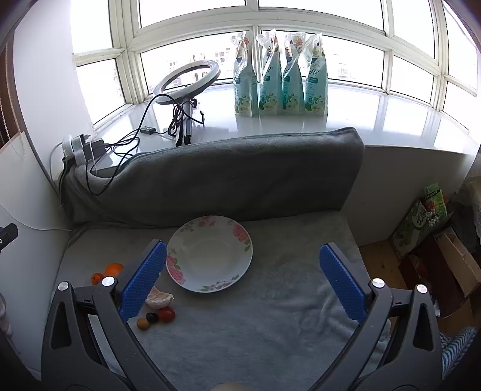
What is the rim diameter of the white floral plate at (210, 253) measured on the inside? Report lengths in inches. 6.4
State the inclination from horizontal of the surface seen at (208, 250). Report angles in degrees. 4
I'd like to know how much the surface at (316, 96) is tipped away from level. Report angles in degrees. 86
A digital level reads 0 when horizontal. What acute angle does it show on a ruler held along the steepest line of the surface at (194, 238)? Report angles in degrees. 26
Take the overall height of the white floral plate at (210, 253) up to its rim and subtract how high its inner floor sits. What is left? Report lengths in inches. 1.0
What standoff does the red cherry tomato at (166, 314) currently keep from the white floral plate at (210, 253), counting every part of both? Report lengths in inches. 2.0
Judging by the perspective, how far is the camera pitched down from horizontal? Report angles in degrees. 43
